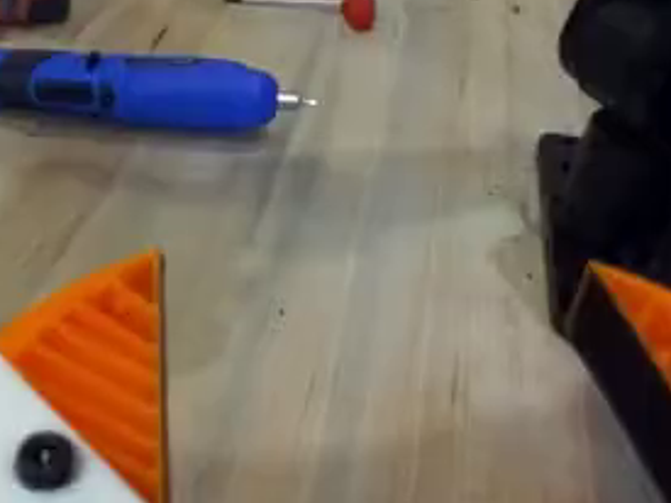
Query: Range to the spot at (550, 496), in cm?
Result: Roughly 37.6 centimetres from the viewpoint.
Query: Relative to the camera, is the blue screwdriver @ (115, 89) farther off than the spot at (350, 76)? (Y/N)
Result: N
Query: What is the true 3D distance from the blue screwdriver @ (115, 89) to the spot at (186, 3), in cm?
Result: The distance is about 23.1 centimetres.
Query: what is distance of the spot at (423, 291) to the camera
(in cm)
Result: Close to 47.0 centimetres.
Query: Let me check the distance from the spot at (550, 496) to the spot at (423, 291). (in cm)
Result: I'd say 12.8 centimetres.
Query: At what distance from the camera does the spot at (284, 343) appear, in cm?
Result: The spot at (284, 343) sits about 41.9 centimetres away.
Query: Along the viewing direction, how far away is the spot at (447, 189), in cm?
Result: Depth: 55.5 centimetres.
